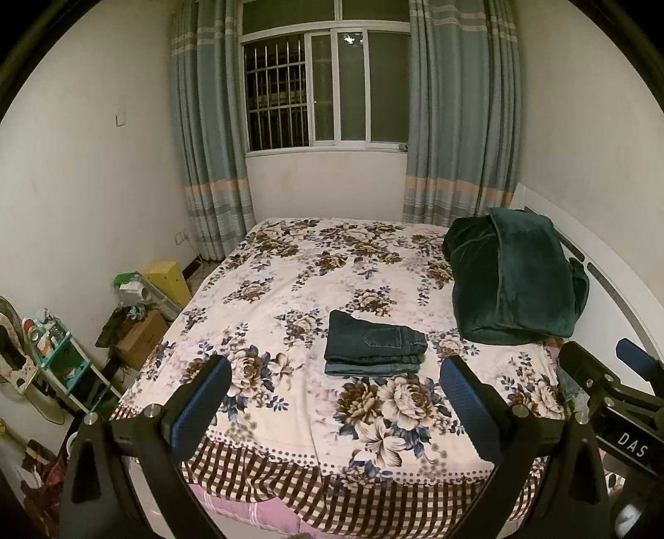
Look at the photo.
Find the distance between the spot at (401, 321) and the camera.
Around 89.0 centimeters.

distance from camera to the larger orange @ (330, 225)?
I'd need a view that shows the larger orange, and this one doesn't.

